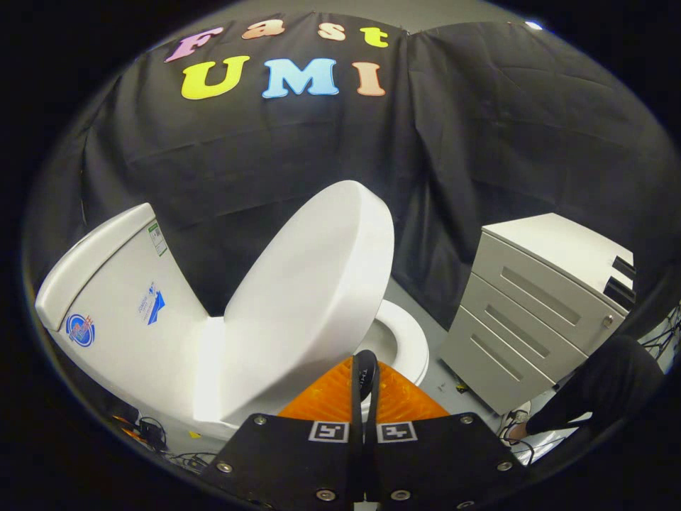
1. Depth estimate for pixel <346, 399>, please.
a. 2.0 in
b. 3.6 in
b
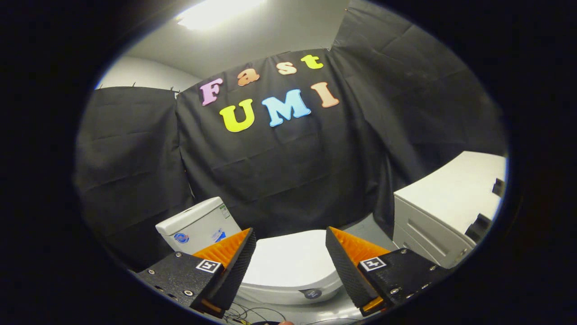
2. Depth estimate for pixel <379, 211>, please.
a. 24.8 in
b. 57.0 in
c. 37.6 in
c
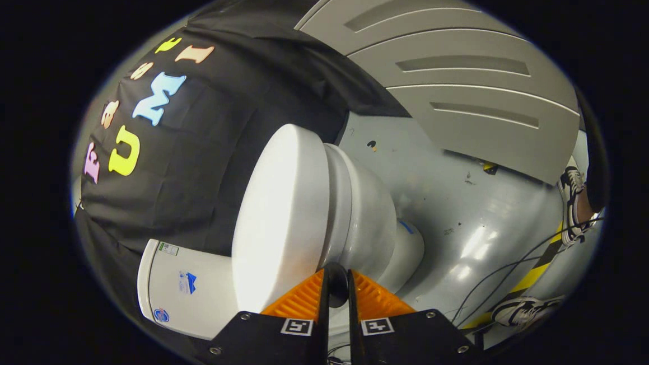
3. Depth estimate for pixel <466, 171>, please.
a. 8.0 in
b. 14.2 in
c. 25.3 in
b
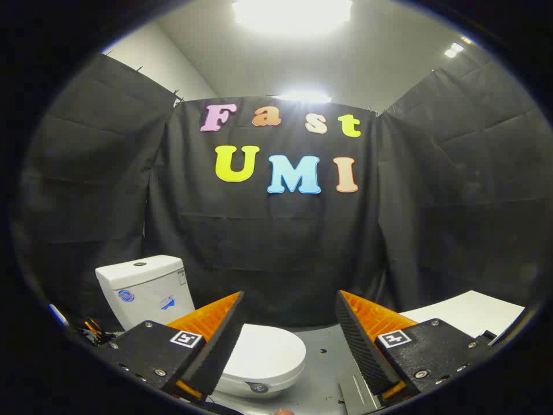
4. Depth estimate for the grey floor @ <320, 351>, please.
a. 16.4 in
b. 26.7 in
b
